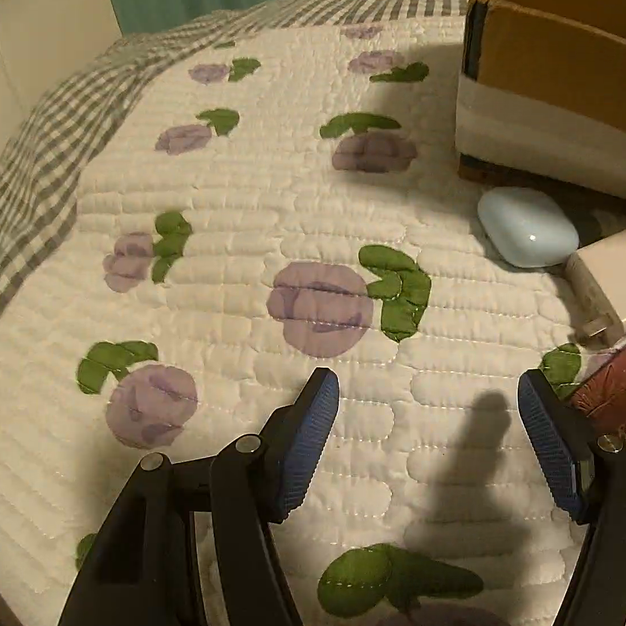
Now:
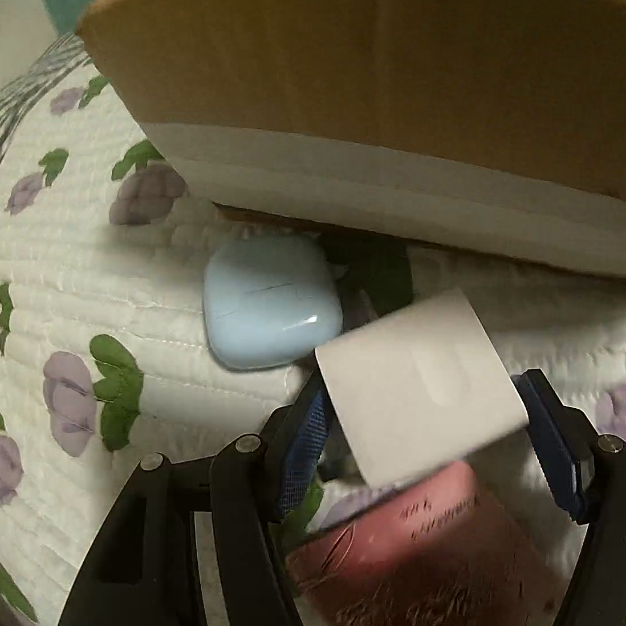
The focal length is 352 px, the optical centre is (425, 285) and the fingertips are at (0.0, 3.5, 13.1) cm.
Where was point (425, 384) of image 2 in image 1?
out of view
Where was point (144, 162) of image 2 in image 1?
[362, 128]
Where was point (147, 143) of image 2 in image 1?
[354, 116]
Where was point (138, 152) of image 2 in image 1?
[346, 121]
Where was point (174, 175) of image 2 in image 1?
[405, 142]
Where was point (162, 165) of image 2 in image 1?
[389, 132]
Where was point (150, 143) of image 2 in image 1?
[365, 115]
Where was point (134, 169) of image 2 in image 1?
[351, 132]
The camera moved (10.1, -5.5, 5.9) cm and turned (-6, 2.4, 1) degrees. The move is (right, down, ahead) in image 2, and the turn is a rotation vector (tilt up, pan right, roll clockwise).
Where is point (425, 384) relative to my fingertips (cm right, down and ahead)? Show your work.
In image 1: out of view, so can't triangulate
Depth ≈ 9.6 cm
Right of the camera = (x - centre x) * depth / focal length = (425 - 425) * 9.6 / 352 = 0.0 cm
Down from the camera = (y - centre y) * depth / focal length = (384 - 285) * 9.6 / 352 = 2.7 cm
From the fingertips = (right, down, depth) - fingertips = (0.0, 2.7, 9.6) - (0.0, 3.5, 13.1) = (0.0, -0.8, -3.5) cm
Would closing now pinch that exact spot? maybe
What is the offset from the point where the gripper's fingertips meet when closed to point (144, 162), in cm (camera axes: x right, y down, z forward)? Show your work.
In image 1: (362, 128)
Lens distortion: too large to triangulate
Depth ≈ 13.9 cm
Right of the camera ≈ -15.6 cm
Down from the camera ≈ -6.8 cm
From the fingertips = (right, down, depth) - fingertips = (-15.6, -6.8, 13.9) - (0.0, 3.5, 13.1) = (-15.6, -10.3, 0.8) cm
Would closing now pinch that exact spot? no
